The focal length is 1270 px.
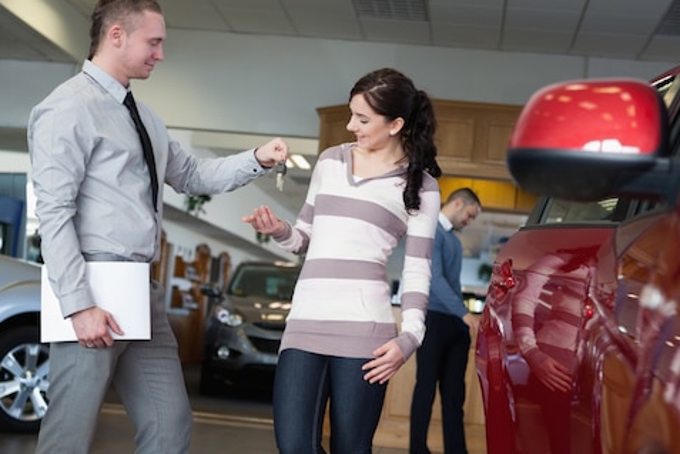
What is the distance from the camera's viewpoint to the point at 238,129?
12302mm

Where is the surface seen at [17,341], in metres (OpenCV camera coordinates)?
(-2.05, 0.73, 8.05)

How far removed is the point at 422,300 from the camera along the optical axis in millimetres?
3336

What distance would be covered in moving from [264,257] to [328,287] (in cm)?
3148

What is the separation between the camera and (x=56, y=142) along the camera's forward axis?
313 cm

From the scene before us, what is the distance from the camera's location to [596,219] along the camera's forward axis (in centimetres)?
345

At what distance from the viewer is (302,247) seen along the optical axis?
351 centimetres

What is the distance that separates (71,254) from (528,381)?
3.77ft

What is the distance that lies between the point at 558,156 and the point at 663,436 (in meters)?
0.40

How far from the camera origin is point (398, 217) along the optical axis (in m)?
3.35

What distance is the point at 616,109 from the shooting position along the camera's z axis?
158 cm

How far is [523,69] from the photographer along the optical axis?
12.0 metres

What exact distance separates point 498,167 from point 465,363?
402 cm

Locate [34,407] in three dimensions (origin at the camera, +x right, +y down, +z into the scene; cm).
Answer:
(-195, 115, 809)

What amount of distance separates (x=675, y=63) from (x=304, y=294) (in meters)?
9.49

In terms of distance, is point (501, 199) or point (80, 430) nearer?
point (80, 430)

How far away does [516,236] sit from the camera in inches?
130

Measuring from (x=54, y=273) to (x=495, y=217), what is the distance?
21163 millimetres

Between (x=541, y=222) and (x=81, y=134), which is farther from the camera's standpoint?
(x=541, y=222)

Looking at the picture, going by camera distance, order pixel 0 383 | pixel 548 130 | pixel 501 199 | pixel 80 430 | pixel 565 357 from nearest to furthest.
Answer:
1. pixel 548 130
2. pixel 565 357
3. pixel 80 430
4. pixel 0 383
5. pixel 501 199

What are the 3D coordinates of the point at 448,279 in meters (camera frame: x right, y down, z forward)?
(0.64, 0.31, 7.46)

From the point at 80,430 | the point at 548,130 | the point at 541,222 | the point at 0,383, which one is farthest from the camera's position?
the point at 0,383
